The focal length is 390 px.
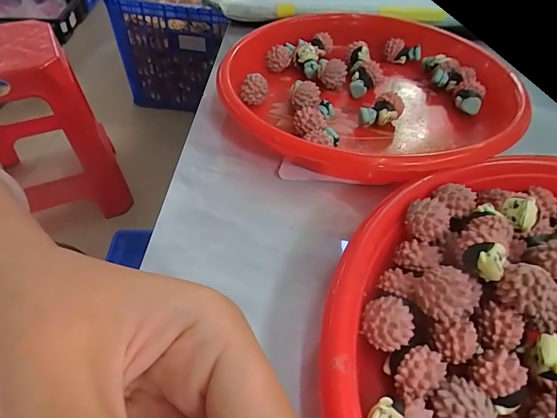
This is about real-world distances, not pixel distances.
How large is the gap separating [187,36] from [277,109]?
1393mm

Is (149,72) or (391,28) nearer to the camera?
(391,28)

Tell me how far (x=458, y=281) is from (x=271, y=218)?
0.10m

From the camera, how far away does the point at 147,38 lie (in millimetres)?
1516

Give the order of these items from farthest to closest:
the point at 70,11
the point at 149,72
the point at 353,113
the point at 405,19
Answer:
the point at 70,11, the point at 149,72, the point at 405,19, the point at 353,113

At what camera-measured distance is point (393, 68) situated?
0.32 meters

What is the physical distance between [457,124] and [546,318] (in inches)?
6.02

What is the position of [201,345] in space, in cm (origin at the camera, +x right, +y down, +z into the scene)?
(-1.9, 3.3, 9.4)

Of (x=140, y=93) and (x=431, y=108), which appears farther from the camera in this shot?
(x=140, y=93)

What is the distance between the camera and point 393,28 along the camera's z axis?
0.33 m

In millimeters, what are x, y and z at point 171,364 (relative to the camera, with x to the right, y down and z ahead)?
(-26, 38, 96)

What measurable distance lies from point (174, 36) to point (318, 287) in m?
1.53

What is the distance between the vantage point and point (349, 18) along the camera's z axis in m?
0.32

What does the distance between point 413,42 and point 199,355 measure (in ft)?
1.04

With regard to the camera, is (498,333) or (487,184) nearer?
(498,333)

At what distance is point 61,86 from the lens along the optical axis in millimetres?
1026

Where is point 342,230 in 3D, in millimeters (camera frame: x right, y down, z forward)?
(34, 11, 205)

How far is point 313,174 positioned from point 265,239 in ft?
0.18

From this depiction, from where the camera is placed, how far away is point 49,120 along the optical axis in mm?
1070

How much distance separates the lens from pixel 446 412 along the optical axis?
130mm

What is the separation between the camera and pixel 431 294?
0.14 metres

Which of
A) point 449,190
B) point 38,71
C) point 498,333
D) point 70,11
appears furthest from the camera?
point 70,11

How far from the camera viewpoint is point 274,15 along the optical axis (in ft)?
1.10
